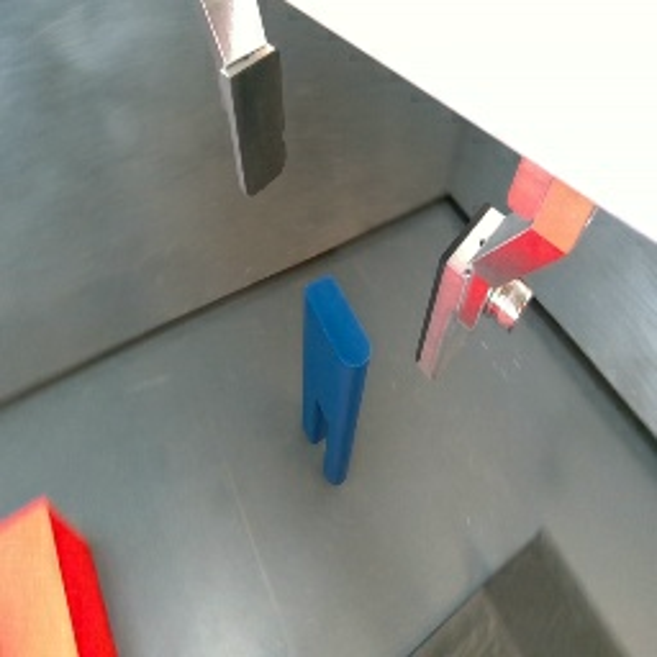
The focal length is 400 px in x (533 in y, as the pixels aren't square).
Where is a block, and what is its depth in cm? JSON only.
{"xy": [337, 347], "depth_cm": 16.8}
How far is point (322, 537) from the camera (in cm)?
22.9
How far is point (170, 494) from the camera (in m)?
0.236
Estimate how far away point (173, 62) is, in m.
0.265
